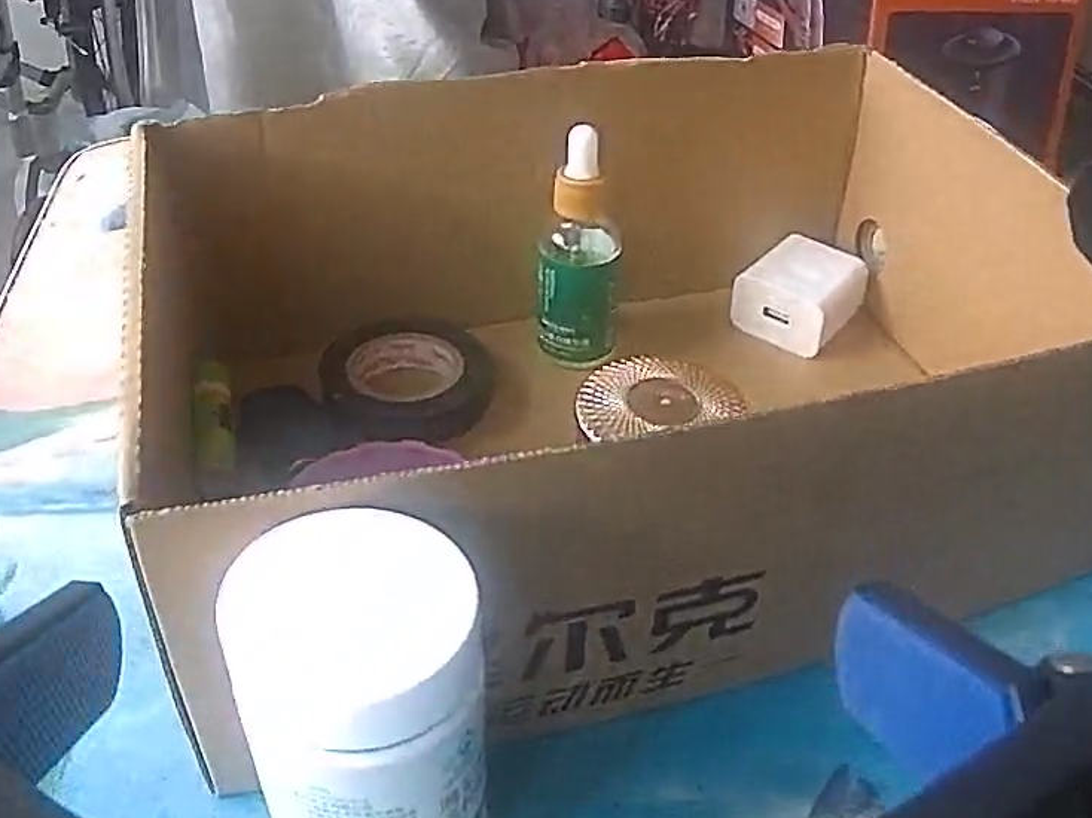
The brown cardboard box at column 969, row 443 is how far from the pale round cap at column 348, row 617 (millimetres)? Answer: roughly 172 millimetres
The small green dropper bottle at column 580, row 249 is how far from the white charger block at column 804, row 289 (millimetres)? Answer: roughly 100 millimetres
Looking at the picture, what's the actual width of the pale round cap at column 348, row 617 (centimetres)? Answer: I'd put it at 4.9 centimetres.
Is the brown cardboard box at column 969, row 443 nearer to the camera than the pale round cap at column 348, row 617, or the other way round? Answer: The pale round cap is closer.
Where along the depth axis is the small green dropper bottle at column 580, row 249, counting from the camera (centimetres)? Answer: Depth: 42.5 centimetres.
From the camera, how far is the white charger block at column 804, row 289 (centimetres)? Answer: Approximately 44.9 centimetres.
